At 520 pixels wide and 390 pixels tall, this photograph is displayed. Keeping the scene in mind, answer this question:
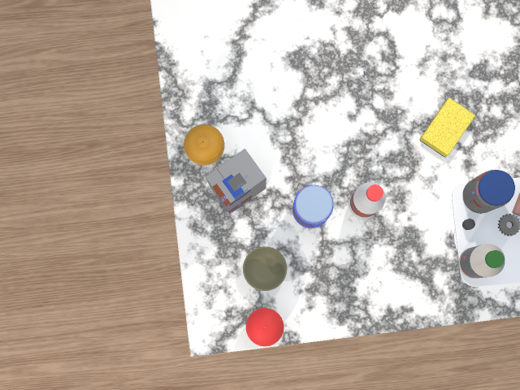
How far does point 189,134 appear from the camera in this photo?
6.662ft

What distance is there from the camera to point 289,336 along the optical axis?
2051 mm

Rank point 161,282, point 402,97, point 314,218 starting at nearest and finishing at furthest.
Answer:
point 314,218 → point 402,97 → point 161,282

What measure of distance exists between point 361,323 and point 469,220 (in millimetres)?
334

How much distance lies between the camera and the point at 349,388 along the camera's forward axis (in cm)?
266.8

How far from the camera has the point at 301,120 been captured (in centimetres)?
209.7

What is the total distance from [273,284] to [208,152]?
11.76 inches

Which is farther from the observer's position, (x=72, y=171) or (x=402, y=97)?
(x=72, y=171)

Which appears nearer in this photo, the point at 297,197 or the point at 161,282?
the point at 297,197

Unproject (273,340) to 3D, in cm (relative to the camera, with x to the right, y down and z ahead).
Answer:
(2.6, 28.8, 199.3)

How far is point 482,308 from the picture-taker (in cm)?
205.5

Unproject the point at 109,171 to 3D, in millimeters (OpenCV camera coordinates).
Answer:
(-408, -63, 2731)

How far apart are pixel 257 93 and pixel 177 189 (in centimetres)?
25.9

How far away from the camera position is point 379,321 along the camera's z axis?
2.053 meters

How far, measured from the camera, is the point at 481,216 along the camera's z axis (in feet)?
6.218

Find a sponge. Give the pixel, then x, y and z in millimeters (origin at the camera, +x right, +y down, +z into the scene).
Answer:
(447,127), at (381, -136, 2055)

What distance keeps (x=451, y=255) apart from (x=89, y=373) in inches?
43.18

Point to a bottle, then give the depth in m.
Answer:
[482, 261], 1.737 m

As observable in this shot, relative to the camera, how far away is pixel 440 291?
2.059 metres
